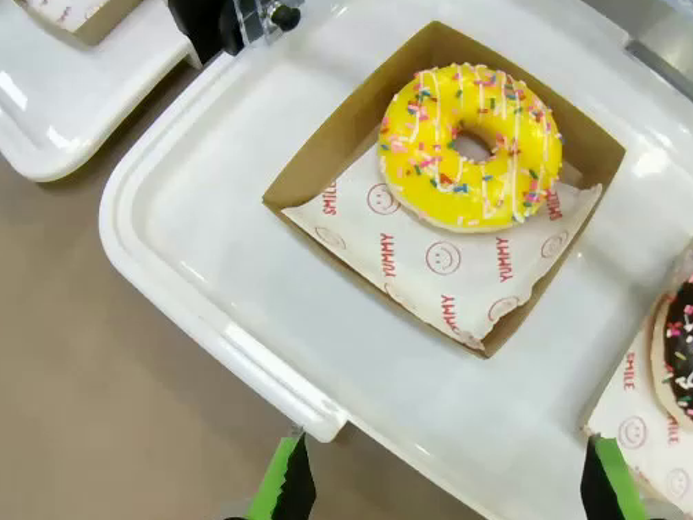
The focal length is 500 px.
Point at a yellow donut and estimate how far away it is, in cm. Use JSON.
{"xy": [460, 193], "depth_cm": 23.1}
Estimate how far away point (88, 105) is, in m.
0.248
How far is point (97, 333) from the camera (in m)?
0.236
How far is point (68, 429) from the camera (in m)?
0.225
